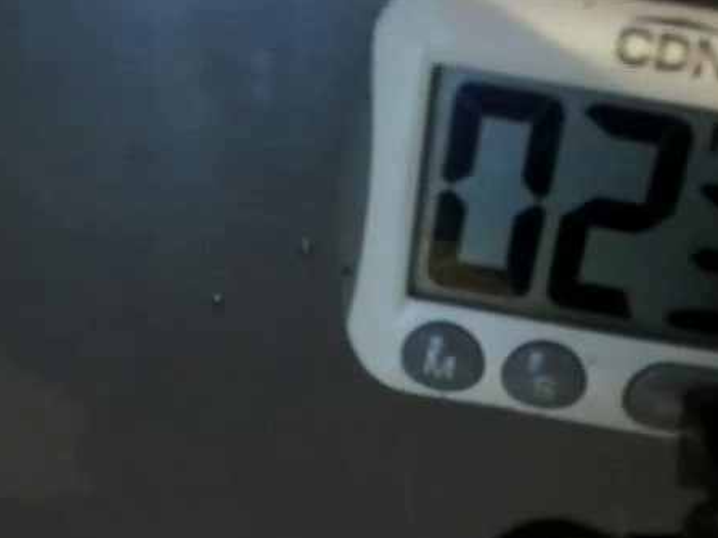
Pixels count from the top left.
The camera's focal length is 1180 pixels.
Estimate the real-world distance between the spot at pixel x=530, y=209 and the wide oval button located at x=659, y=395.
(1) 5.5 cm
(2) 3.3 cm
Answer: (2) 3.3 cm
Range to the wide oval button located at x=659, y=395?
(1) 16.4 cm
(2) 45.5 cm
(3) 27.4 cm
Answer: (1) 16.4 cm
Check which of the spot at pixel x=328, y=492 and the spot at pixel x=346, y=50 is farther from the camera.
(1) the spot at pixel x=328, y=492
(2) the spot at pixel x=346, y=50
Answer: (1) the spot at pixel x=328, y=492
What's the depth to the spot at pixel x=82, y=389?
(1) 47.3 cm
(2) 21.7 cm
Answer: (2) 21.7 cm
